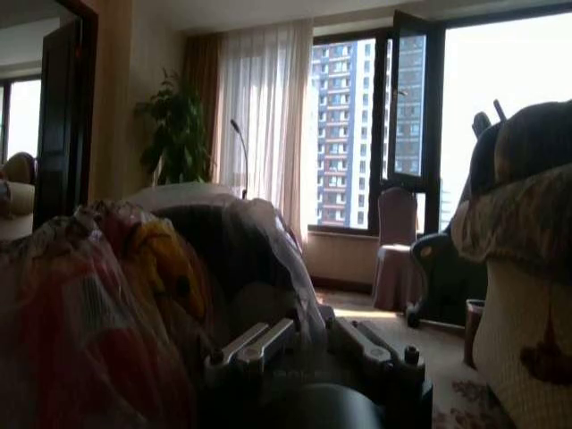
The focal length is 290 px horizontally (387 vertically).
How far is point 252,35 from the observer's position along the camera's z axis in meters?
3.608

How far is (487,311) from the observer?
48.75 inches

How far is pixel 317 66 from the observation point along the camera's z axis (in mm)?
3580

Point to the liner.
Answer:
(268, 241)

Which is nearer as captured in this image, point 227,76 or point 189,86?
point 189,86

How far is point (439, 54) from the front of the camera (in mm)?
3109

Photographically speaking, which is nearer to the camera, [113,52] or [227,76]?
[113,52]

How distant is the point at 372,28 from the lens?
330.3 cm

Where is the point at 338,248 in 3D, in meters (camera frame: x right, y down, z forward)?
(0.546, 0.235, 3.204)

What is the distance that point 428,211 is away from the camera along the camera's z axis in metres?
3.092

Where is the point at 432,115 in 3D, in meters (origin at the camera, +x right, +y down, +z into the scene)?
(1.540, -0.843, 3.106)

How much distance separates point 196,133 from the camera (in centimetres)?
306.8

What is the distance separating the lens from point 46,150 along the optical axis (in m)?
3.172

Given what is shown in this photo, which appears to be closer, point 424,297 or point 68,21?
point 424,297

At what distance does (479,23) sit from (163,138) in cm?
340.7

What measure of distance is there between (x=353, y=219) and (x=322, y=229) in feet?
1.227

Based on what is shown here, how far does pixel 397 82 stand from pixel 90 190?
3290mm

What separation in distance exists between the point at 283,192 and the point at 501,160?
7.934 feet
